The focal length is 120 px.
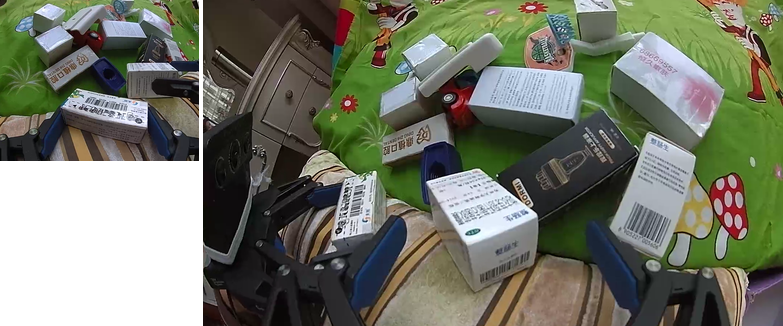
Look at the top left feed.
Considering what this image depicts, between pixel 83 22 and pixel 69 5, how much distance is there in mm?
127

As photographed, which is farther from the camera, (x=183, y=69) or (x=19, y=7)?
(x=19, y=7)

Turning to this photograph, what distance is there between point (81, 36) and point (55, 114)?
4.99 inches

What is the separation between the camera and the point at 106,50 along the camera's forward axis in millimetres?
212

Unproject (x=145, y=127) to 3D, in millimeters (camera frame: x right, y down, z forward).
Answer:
(34, 36, 82)

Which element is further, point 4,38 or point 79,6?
point 79,6

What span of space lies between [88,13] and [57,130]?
171 mm

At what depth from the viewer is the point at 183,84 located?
9.3 centimetres

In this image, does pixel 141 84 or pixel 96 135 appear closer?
pixel 96 135

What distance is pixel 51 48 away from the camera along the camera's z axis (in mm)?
136

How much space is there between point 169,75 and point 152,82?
3.8cm

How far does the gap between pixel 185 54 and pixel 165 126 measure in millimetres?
320

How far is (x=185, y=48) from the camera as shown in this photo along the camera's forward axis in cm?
30.2

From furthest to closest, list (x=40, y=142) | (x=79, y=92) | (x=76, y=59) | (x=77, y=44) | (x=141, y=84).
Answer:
(x=77, y=44) > (x=76, y=59) > (x=141, y=84) > (x=79, y=92) > (x=40, y=142)

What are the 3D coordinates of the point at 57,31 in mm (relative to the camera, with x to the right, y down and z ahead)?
(-58, -66, 149)

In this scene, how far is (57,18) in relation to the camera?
164 mm

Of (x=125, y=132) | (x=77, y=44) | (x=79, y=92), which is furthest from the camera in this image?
(x=77, y=44)

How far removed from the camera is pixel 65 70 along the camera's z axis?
154 millimetres

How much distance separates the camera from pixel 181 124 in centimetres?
11.0

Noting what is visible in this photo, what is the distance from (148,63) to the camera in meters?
0.159

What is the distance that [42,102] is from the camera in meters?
0.145

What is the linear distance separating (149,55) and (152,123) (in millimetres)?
126

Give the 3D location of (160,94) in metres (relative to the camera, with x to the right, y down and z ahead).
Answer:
(0.063, 0.015, 0.114)
